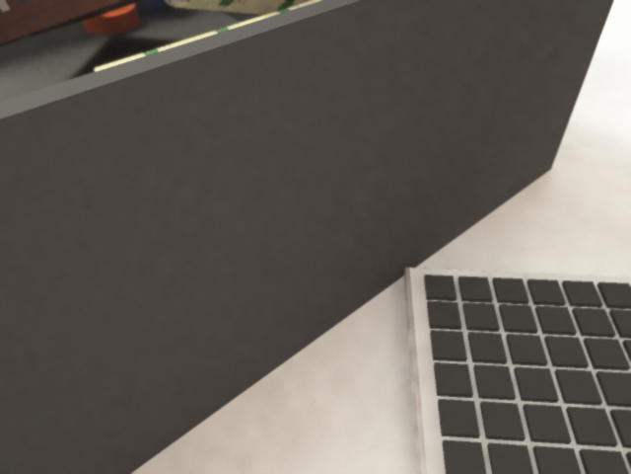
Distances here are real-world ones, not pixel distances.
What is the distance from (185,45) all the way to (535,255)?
0.255 meters

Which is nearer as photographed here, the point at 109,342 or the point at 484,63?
the point at 109,342

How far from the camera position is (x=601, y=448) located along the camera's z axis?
8.32 inches

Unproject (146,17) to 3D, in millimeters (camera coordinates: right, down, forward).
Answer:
(-210, -272, 618)

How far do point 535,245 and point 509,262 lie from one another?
0.084 feet

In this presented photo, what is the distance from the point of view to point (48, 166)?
0.411 ft

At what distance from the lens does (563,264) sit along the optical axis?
1.009ft

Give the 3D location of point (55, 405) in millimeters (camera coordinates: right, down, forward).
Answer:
(-89, 57, 170)

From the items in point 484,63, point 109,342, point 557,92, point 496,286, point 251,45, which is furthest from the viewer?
point 557,92

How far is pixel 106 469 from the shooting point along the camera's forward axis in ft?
0.682

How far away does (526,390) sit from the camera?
0.228 meters

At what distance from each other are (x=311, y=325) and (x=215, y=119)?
5.42 inches

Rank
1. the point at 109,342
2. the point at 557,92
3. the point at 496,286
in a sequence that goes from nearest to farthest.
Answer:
1. the point at 109,342
2. the point at 496,286
3. the point at 557,92

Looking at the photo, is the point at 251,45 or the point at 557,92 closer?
the point at 251,45

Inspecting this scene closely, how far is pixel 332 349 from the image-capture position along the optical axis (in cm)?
26.6

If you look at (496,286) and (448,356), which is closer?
(448,356)

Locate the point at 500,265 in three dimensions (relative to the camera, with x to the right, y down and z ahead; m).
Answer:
(0.114, 0.017, 0.308)

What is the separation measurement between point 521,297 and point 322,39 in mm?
179

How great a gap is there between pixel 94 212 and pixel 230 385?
0.126m

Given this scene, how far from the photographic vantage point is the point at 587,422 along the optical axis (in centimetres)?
21.7

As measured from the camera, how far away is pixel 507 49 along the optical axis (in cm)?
24.3

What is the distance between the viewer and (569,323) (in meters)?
0.255

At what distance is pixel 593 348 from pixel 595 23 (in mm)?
189
